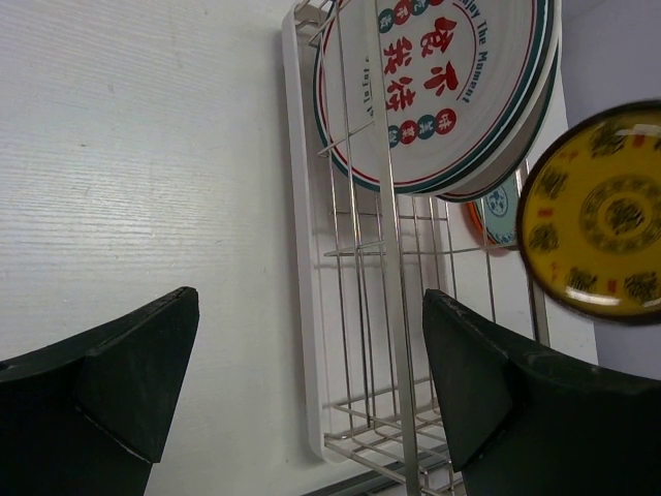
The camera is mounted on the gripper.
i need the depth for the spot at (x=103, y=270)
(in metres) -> 0.292
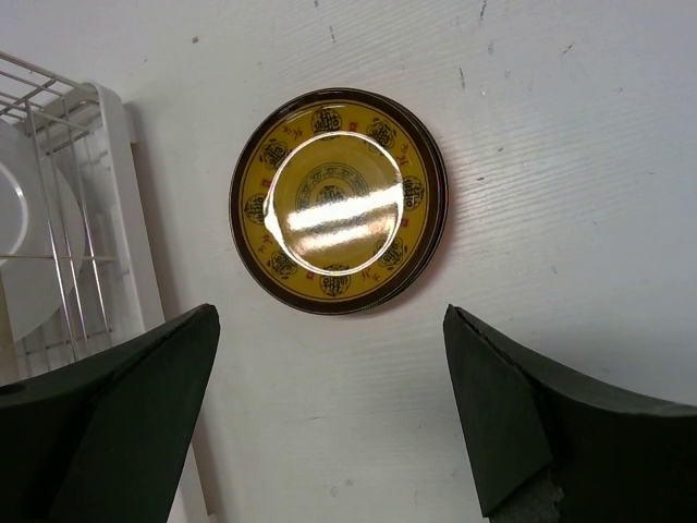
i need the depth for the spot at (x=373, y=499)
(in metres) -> 0.307
